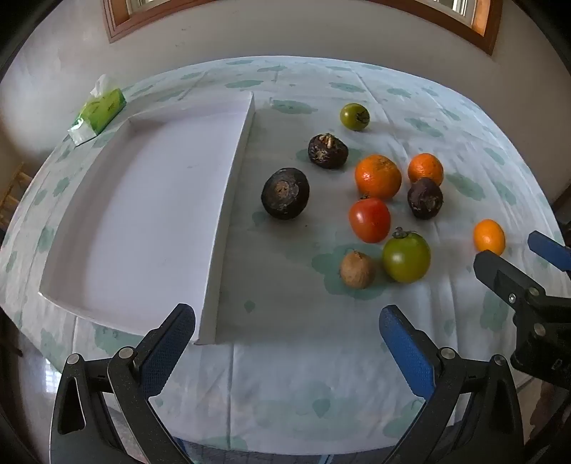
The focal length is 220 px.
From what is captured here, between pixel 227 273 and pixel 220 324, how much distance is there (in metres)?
0.04

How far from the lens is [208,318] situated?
119 mm

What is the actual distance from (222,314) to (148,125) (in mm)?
308

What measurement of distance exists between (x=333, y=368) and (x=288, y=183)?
5.22 inches

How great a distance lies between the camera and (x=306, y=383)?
118 mm

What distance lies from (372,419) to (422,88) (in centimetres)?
63.6

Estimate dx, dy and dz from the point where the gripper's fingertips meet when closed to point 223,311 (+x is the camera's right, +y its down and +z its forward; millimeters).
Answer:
(-42, 13, 10)

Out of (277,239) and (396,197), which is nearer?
(277,239)

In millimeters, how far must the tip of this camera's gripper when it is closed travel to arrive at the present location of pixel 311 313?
24

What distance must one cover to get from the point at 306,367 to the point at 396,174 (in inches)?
6.46

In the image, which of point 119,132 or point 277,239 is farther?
point 119,132

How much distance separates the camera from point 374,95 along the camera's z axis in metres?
0.30

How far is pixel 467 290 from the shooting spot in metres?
0.14

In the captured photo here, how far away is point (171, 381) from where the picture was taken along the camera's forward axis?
0.375 ft

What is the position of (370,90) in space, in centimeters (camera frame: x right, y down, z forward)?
(15.7, -28.1, 31.6)

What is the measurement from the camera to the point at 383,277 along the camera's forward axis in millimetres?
151

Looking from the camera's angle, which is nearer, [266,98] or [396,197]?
[396,197]

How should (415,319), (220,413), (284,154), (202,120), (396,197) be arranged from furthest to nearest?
(202,120) → (284,154) → (396,197) → (415,319) → (220,413)

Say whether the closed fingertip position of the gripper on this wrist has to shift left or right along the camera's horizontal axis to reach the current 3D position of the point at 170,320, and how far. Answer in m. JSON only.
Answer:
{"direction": "left", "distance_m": 0.049}

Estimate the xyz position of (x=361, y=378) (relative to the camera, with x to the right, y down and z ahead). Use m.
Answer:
(0.050, 0.090, 0.118)

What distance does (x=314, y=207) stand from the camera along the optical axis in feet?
0.60

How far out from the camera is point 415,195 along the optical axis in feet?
0.55

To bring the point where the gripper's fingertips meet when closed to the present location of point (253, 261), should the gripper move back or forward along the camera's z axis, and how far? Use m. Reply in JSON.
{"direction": "forward", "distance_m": 0.028}

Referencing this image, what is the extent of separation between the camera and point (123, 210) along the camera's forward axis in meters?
0.18

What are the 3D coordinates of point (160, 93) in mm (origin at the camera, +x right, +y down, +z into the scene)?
(-276, -325, 342)

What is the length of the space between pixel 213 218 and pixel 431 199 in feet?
0.62

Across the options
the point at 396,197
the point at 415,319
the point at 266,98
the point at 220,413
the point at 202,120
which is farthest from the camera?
the point at 266,98
